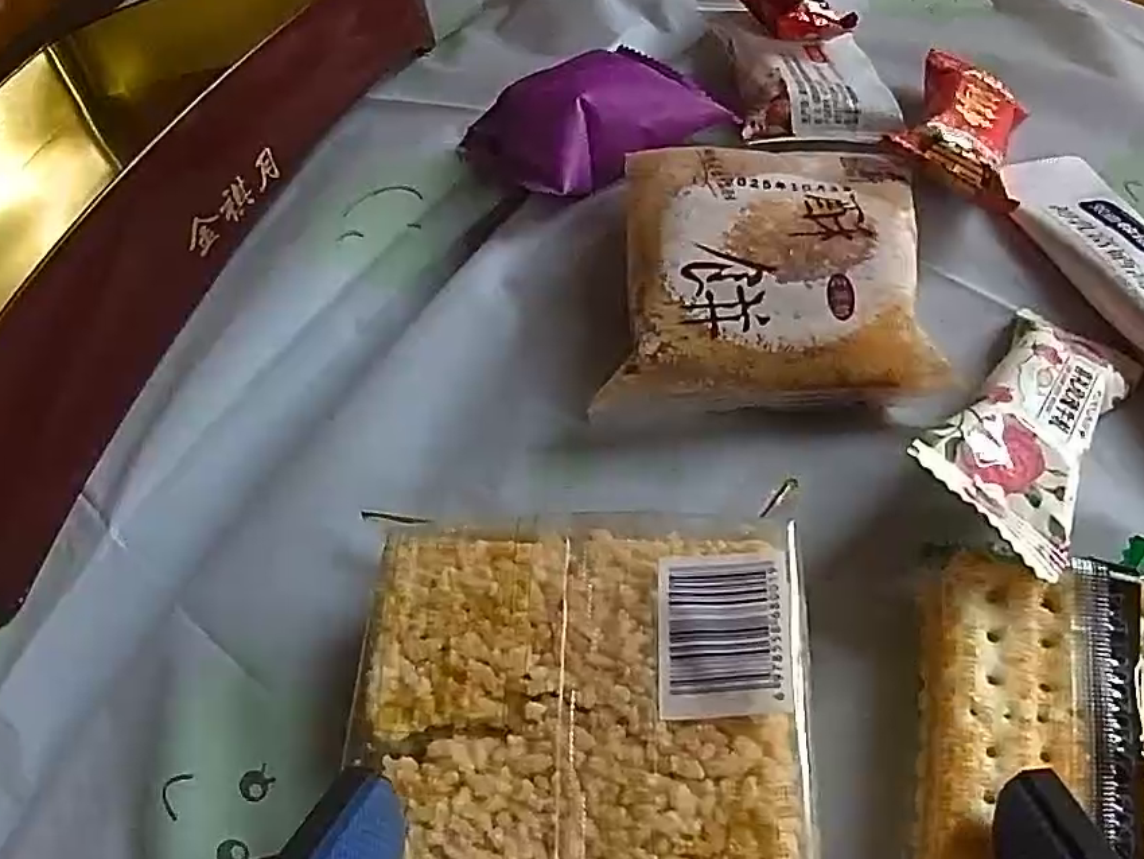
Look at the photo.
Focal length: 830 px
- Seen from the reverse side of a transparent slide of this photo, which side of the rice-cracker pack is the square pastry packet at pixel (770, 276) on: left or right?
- Left
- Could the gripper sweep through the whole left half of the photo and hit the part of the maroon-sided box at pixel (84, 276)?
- Yes
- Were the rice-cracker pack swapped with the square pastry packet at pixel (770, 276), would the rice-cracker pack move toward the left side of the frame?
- No
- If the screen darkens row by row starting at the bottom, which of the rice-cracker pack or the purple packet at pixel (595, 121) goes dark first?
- The rice-cracker pack
